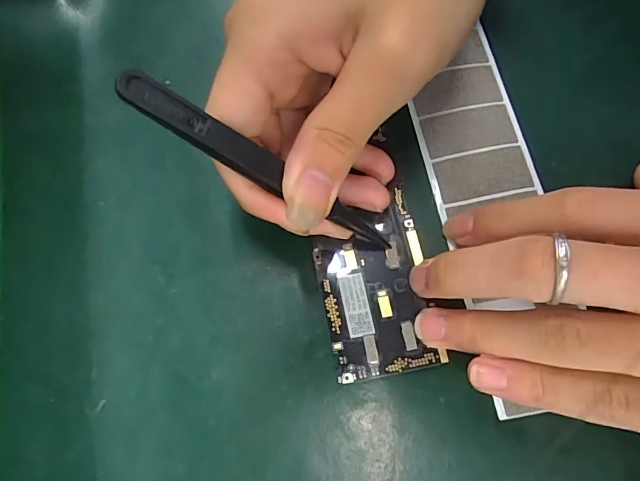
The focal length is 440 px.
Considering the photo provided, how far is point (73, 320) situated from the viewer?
0.18m

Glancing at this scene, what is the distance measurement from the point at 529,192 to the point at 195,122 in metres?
0.14

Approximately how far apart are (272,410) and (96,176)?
129 millimetres

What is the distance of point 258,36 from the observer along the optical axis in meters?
0.14

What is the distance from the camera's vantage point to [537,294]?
132 mm

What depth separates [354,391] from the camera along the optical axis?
0.565ft

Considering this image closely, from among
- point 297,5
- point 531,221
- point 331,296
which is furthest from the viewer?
point 331,296

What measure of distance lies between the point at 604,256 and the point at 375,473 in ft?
0.35

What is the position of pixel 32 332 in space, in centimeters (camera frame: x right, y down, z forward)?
(-11.6, 3.7, 17.8)

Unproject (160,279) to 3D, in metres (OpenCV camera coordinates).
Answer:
(-0.068, 0.016, 0.188)

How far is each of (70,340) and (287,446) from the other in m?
0.10

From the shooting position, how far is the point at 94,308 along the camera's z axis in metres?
0.18

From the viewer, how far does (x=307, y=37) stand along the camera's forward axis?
138 mm

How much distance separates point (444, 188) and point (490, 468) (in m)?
0.11

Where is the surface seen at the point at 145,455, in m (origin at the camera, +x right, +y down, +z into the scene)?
(-0.066, 0.081, 0.168)

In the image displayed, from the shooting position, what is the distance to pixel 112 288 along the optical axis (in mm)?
186

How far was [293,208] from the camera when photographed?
14.6 cm

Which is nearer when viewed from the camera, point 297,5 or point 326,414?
point 297,5

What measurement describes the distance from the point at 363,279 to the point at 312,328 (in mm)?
29

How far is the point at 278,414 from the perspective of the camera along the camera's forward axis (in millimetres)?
171

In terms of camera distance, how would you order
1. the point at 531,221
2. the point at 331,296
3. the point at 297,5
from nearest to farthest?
1. the point at 297,5
2. the point at 531,221
3. the point at 331,296

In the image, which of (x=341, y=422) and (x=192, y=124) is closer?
(x=192, y=124)

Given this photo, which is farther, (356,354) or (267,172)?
(356,354)
